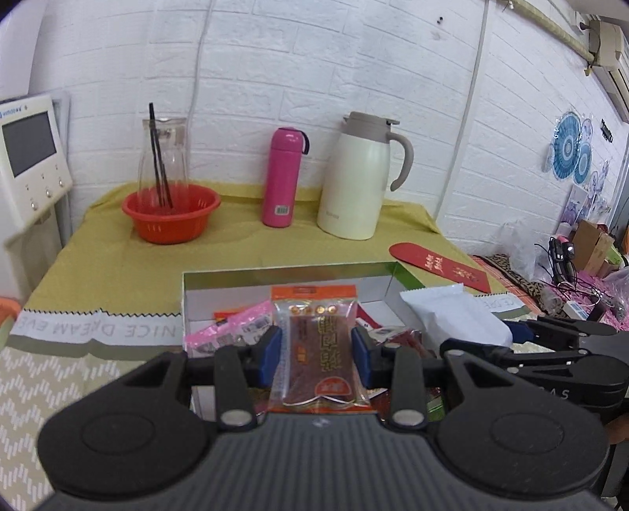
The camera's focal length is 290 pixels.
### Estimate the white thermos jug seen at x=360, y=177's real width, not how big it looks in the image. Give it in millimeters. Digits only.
149

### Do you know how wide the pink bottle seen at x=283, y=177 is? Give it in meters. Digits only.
0.062

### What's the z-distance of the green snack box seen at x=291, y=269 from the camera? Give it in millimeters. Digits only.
330

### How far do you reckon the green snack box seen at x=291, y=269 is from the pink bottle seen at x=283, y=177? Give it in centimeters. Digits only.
27.8

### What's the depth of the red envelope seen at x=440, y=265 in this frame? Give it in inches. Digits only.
22.6

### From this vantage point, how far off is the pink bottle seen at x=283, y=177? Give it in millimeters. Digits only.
546

